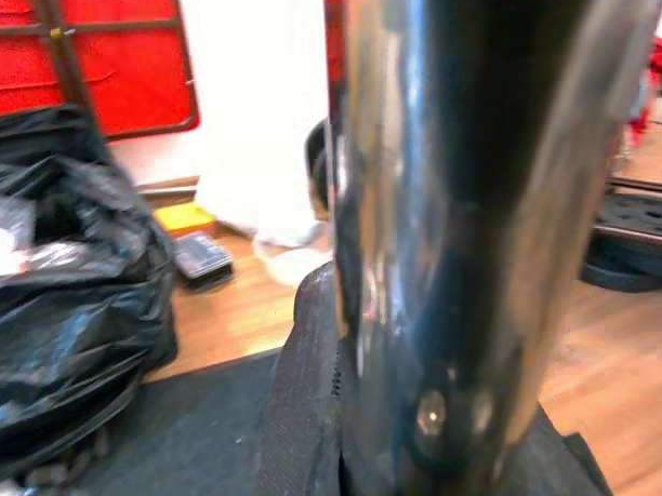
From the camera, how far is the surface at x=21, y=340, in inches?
about 17.5in
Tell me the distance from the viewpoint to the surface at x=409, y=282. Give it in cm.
about 9.4cm
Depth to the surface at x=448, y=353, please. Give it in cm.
about 9.4cm
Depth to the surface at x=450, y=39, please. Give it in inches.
about 3.0in
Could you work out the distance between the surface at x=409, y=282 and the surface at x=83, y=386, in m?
about 0.476m
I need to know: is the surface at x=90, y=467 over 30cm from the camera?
yes
